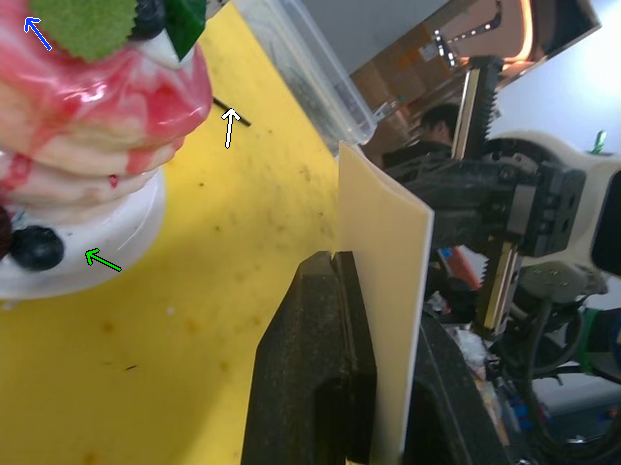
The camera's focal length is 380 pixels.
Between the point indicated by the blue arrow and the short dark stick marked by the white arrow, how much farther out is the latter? 8.1 inches
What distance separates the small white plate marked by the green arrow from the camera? 5.1 inches
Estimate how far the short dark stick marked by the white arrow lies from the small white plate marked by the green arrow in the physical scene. 7.2 inches
